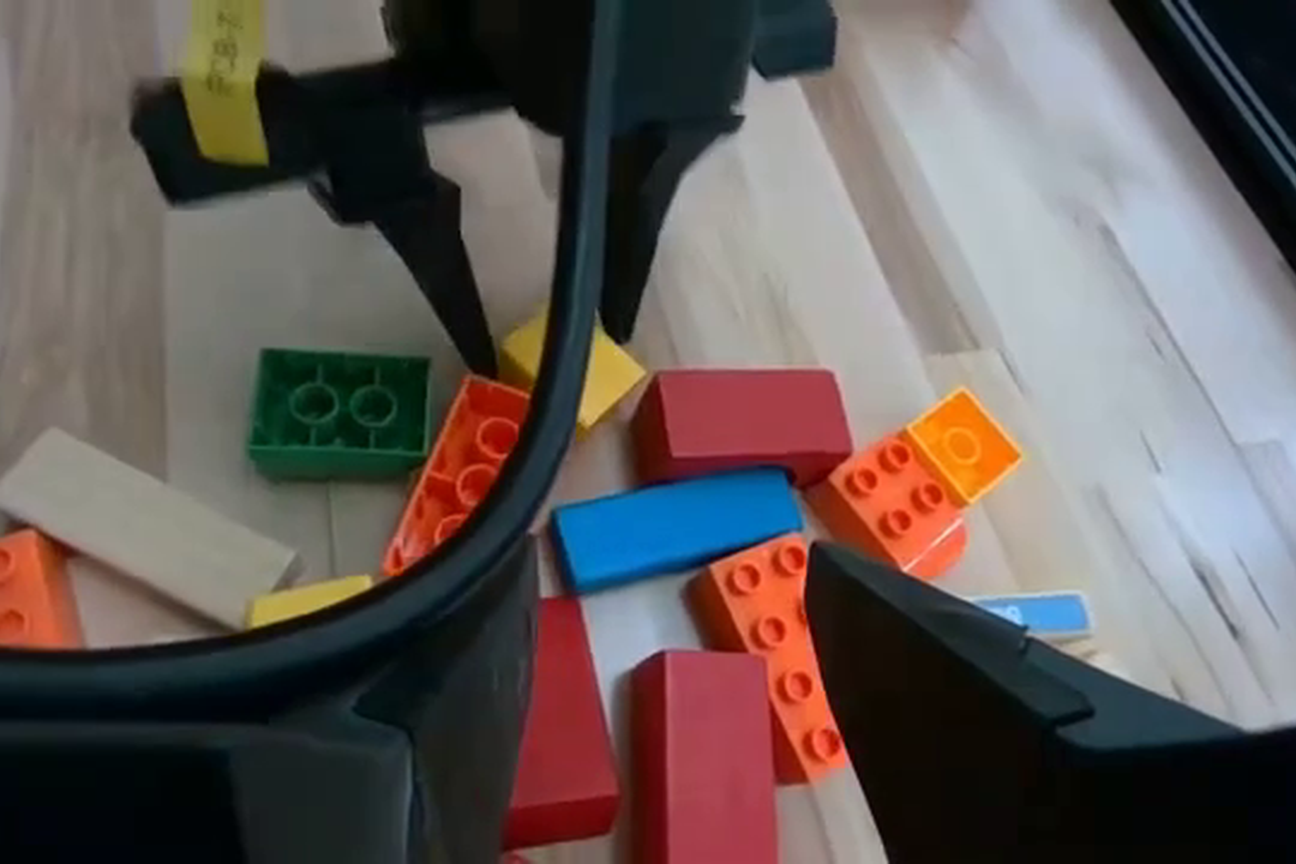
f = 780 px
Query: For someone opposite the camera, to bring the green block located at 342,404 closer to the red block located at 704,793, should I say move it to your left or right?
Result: left
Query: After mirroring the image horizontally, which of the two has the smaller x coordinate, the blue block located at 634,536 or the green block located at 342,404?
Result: the blue block
